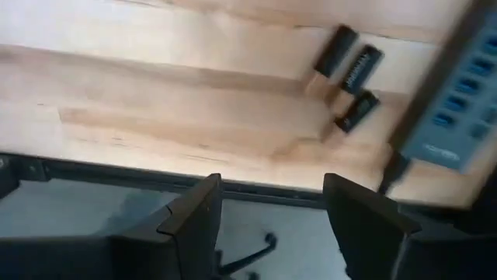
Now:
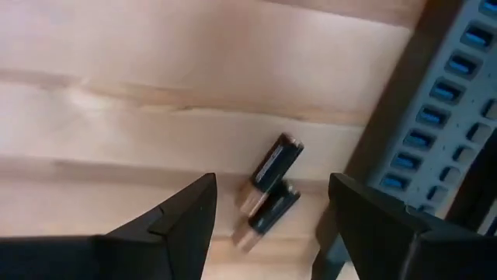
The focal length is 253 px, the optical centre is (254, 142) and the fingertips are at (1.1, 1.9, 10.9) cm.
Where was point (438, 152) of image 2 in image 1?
out of view
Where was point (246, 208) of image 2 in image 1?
[337, 108]
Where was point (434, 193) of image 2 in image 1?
out of view
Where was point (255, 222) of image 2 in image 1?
[342, 122]
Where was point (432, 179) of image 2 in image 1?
out of view
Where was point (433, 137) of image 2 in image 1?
out of view
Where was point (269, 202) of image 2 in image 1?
[355, 105]
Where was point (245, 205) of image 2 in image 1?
[336, 106]
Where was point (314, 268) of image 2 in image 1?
[386, 169]
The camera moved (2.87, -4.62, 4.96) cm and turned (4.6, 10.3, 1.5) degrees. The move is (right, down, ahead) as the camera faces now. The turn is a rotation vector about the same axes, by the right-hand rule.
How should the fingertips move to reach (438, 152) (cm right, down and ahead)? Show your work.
In image 1: out of view, so can't triangulate
Estimated depth: about 12.8 cm
Right of the camera = (x - centre x) * depth / focal length = (438 - 254) * 12.8 / 253 = 9.3 cm
Down from the camera = (y - centre y) * depth / focal length = (152 - 142) * 12.8 / 253 = 0.5 cm
From the fingertips = (right, down, depth) - fingertips = (9.3, 0.5, 12.8) - (1.1, 1.9, 10.9) = (8.2, -1.4, 1.9) cm
Between the fingers? no
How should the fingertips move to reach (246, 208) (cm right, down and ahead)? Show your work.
In image 1: (337, 108)
Lens distortion: small
With the camera's turn undone = (337, 108) rotated by (-4.6, -10.3, -1.5) degrees = (288, 128)
Disparity in y = 128 - 208 = -80 px
Pixels from centre = 128 - 142 = -14 px
Depth = (focal length * move down - pixels from centre * move ahead) / disparity = (253 * (-4.62) - (-14) * 4.96) / (-80) = (-1168.86 - (-69.44)) / (-80) = -1099.42 / (-80) = 13.7 cm
Right of the camera = (x - centre x) * depth / focal length = (246 - 254) * 13.7 / 253 = -0.4 cm
Down from the camera = (y - centre y) * depth / focal length = (208 - 142) * 13.7 / 253 = 3.6 cm
From the fingertips = (right, down, depth) - fingertips = (-0.4, 3.6, 13.7) - (1.1, 1.9, 10.9) = (-1.5, 1.7, 2.8) cm
Between the fingers? no
